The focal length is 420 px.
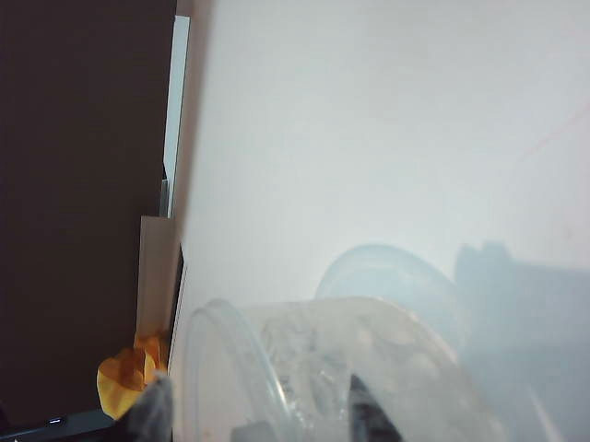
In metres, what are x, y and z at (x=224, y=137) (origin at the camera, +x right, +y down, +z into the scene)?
(-0.074, -0.080, 0.409)

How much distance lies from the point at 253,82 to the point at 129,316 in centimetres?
72.4

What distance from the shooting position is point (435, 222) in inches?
6.01

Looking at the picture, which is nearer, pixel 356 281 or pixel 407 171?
pixel 407 171

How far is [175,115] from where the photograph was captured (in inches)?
24.01

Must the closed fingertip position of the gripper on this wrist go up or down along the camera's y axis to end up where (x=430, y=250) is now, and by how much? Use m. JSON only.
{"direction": "up", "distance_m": 0.026}

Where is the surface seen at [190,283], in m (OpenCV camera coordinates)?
(-0.159, 0.092, 0.608)

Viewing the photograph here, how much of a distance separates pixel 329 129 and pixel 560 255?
135 mm

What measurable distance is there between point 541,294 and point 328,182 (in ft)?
0.415

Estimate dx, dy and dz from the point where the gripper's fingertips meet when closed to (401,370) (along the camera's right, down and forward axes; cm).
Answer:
(4.5, 1.7, 5.4)

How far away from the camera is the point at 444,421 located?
13.6 centimetres

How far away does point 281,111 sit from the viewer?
0.917 ft

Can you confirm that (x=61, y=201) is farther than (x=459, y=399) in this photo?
Yes

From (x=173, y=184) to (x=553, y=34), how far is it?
0.648 meters

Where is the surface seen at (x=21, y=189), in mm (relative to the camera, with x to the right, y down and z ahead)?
(-395, -43, 597)

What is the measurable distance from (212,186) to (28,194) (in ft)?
1.070

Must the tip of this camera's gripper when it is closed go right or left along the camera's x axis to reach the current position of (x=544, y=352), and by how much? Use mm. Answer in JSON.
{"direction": "right", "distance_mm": 76}

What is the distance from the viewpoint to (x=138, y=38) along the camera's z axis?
19.81 inches

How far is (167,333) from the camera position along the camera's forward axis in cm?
90.0

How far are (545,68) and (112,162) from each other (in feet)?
1.994

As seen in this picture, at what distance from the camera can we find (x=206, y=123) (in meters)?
0.479

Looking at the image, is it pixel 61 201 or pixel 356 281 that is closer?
pixel 356 281

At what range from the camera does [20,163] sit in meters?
0.569

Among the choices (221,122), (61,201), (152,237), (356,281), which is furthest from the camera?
(152,237)

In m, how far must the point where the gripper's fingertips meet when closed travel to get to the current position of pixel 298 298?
0.173

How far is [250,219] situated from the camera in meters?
0.349

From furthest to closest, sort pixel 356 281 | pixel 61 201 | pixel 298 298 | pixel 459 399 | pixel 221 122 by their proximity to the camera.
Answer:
1. pixel 61 201
2. pixel 221 122
3. pixel 298 298
4. pixel 356 281
5. pixel 459 399
